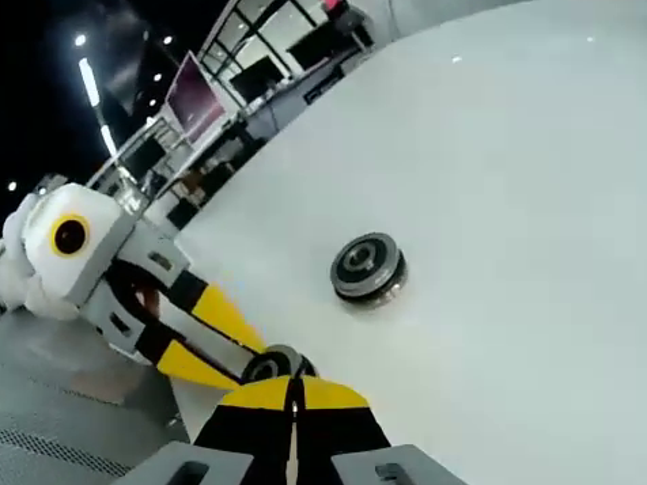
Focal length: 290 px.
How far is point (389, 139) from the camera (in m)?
0.29
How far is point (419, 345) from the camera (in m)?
0.12
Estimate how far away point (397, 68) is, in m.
0.52
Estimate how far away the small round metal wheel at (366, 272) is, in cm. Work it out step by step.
True size ≈ 4.1 cm
Edge pixels: (335, 288), (403, 254)
Apparent size = √((403 - 335)² + (288 - 254)²) = 76 px
Depth = focal length × true size / apparent size = 290 × 4.1 / 76 = 15.6 cm
